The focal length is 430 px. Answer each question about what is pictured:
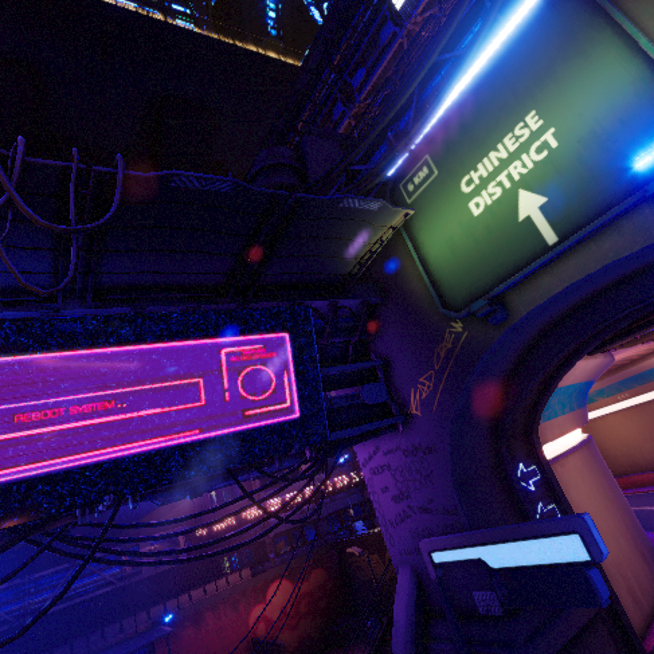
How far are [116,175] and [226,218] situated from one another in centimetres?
273

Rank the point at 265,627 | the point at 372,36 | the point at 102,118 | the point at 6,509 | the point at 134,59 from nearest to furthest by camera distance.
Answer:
the point at 6,509 → the point at 265,627 → the point at 372,36 → the point at 134,59 → the point at 102,118

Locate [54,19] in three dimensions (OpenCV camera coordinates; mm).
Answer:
(-36091, -40805, 53464)

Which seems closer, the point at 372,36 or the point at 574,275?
the point at 574,275

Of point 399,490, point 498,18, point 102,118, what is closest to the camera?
point 498,18

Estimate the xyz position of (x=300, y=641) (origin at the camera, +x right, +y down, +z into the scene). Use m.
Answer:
(-1.90, 21.68, 31.66)

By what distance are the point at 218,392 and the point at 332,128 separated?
38.9 metres

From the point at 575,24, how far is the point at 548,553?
12222 millimetres

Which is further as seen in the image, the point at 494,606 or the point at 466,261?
the point at 494,606

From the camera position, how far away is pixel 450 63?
13.7 m

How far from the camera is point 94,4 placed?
2300 inches

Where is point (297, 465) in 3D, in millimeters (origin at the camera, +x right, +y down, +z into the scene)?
(-980, 4471, 14497)

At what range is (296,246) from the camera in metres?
12.2

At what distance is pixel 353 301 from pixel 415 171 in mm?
5002

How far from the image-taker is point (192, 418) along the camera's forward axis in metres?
11.5

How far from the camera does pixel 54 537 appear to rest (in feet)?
32.2

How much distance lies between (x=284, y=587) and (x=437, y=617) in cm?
2023

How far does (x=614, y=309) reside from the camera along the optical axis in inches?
495

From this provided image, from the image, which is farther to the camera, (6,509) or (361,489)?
(361,489)

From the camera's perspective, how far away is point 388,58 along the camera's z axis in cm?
3459

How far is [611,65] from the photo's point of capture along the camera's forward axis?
9232mm

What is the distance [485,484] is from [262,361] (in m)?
8.99

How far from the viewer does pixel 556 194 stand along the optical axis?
10.5 m
